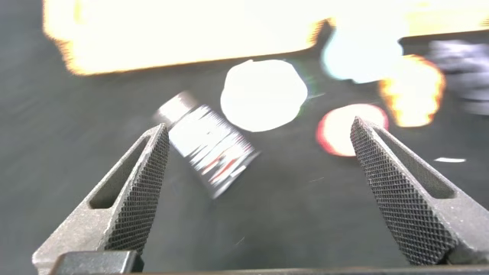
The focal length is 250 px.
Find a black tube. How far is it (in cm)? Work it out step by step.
Position in the image: (208, 145)
Edges: (163, 105), (237, 176)
Size in pixels = √((237 − 163)² + (176 − 105)²) = 103 px
True size ≈ 14.7 cm
Distance = focal length × true size ÷ size in pixels = 250 × 14.7 ÷ 103 = 35.7 cm
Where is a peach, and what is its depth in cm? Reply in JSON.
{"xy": [341, 131], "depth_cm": 32.5}
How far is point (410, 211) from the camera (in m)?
0.081
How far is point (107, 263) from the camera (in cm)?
5.8
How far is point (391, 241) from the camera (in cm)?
31.0
